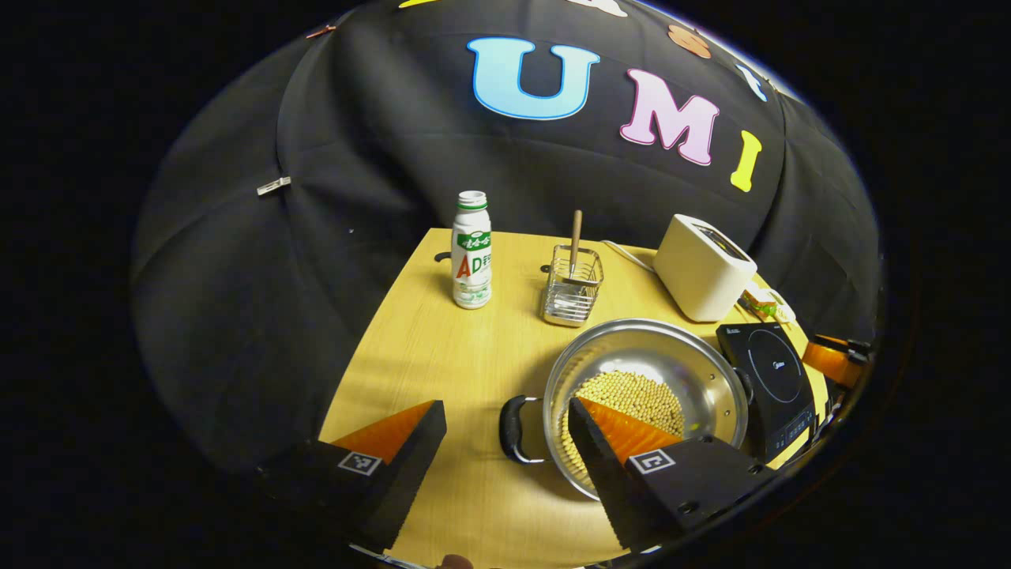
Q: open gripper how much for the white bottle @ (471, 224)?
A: 5.3 centimetres.
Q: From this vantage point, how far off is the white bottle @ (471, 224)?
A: 31.3 centimetres.
